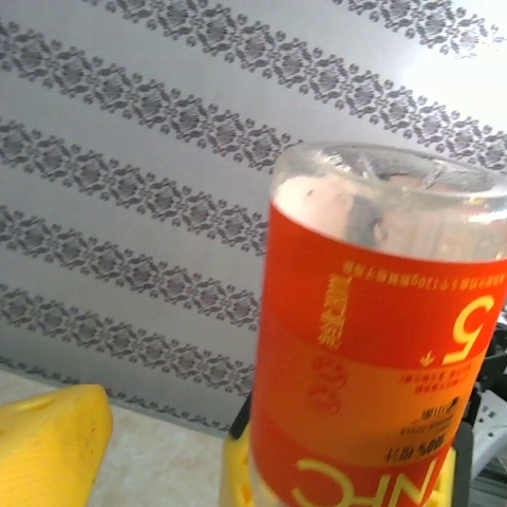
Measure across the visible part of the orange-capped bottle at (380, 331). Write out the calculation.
True span ≈ 4.9 cm
Endpoints: (261, 321), (488, 341)
Span in the image = √((488 - 261)² + (341 - 321)²) = 228 px
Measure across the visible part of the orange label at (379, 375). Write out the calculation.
True span ≈ 5.0 cm
Endpoints: (258, 351), (469, 393)
Span in the image = √((469 - 258)² + (393 - 351)²) = 215 px
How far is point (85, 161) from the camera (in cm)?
64.4
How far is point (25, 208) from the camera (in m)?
0.659
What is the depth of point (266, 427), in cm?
10.2
